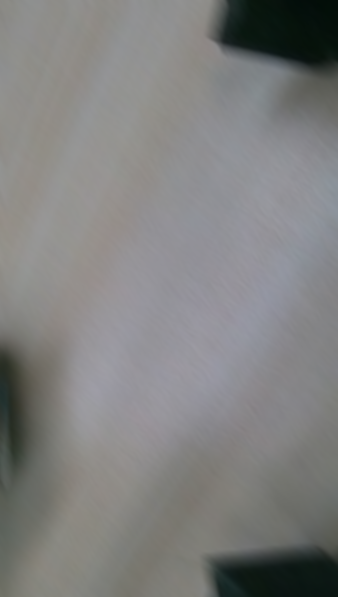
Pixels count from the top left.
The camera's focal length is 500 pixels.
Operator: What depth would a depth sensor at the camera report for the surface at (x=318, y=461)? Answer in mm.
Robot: 93 mm
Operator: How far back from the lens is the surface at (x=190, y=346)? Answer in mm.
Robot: 110 mm
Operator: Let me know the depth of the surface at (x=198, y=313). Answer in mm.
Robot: 109 mm
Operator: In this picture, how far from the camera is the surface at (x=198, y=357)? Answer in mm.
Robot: 108 mm
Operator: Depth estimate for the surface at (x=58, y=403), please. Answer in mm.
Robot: 126 mm
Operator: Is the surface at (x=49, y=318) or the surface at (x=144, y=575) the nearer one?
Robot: the surface at (x=144, y=575)
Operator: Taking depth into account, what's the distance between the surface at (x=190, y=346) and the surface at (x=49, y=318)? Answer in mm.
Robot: 41 mm
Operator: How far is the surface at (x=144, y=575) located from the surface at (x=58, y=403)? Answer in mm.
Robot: 46 mm
